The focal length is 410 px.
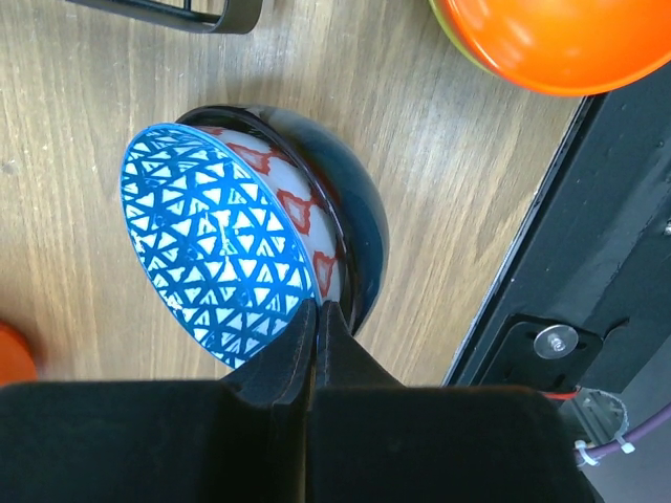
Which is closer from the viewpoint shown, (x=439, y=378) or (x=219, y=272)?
(x=219, y=272)

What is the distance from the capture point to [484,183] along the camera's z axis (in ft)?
0.774

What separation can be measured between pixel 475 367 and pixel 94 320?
27.8 cm

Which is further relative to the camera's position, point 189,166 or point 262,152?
point 189,166

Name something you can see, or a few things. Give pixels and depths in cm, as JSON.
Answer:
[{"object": "dark blue bowl", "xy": [351, 200], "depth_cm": 15.7}, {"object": "blue triangle-patterned bowl", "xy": [215, 241], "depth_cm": 20.5}]

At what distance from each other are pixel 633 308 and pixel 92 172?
0.353 meters

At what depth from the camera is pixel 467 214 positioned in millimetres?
245

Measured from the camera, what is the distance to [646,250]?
25.2 centimetres

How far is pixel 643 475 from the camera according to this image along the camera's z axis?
0.358 m

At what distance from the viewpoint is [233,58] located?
0.206 m

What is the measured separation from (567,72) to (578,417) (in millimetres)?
292

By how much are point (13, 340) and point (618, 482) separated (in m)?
0.502

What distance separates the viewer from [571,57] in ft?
0.490

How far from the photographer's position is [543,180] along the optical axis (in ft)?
0.770

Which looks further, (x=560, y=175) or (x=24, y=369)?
(x=24, y=369)

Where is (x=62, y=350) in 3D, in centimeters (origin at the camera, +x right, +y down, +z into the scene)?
(-20.6, 7.0, 30.3)

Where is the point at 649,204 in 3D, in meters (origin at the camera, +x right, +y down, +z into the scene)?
(0.183, -0.030, 0.238)

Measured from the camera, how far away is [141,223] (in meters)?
0.193
